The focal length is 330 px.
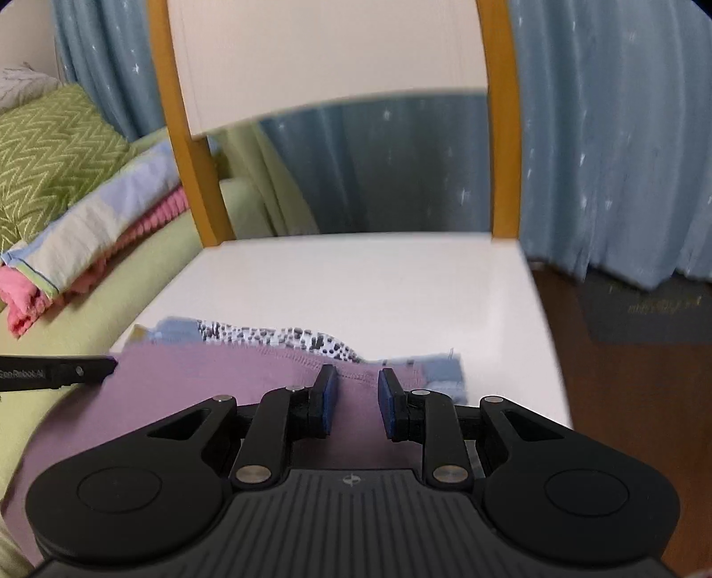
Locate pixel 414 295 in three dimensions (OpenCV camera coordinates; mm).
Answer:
(47, -6, 254)

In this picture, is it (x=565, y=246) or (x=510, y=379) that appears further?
(x=565, y=246)

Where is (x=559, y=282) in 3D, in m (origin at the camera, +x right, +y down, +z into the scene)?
(0.569, -0.060, 0.792)

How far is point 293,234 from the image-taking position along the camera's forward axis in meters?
0.72

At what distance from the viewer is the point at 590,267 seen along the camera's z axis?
30.12 inches

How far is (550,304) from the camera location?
2.454 ft

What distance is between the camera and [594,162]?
21.68 inches

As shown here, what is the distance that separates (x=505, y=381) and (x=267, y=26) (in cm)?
35.9

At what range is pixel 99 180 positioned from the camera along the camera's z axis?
0.51m

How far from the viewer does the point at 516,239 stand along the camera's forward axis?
290 mm

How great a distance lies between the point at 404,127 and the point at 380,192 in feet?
0.59

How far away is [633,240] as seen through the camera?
62.2 centimetres

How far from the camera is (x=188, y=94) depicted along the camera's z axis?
0.940 feet

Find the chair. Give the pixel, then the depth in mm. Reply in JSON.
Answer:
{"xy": [356, 285], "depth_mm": 278}

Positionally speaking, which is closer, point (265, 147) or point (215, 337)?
point (215, 337)

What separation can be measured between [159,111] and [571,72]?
105.2 centimetres

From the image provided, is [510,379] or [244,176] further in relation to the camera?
[244,176]

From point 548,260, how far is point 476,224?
25.0 cm
